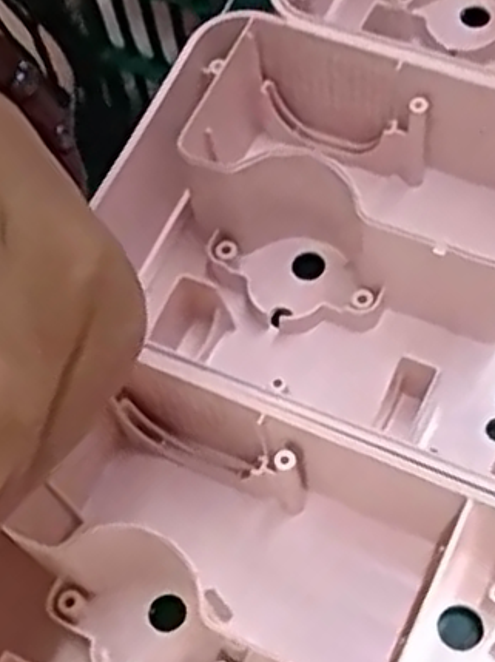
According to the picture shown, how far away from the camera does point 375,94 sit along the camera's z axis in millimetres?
263

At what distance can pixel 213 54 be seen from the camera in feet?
0.86

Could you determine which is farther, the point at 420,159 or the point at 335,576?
the point at 420,159

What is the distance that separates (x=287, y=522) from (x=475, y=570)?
0.05 meters

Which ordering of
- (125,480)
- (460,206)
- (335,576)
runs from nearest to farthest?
(335,576) < (125,480) < (460,206)

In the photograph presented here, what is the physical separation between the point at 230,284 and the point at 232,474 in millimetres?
52

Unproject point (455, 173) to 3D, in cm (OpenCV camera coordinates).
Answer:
(5.7, -4.3, 27.4)

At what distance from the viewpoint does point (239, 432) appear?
8.90 inches

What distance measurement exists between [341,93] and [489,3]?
0.216 ft

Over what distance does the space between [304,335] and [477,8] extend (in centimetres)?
11.7

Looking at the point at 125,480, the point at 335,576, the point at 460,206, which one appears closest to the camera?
the point at 335,576

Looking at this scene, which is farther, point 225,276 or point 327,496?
point 225,276

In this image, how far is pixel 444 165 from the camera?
273mm

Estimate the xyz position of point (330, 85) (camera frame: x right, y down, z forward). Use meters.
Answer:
(0.022, -0.064, 0.271)

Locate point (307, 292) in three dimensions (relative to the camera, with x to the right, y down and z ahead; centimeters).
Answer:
(1.6, -1.0, 26.6)

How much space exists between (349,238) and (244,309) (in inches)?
1.29

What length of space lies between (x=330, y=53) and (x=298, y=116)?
0.02 metres

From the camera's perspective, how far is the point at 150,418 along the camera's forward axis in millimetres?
242

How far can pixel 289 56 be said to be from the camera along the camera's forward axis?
0.27 meters

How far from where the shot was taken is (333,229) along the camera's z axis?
0.26 metres

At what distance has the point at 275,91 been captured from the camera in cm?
27.8

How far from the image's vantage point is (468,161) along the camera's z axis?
0.27 meters

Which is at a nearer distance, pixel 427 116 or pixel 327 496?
pixel 327 496
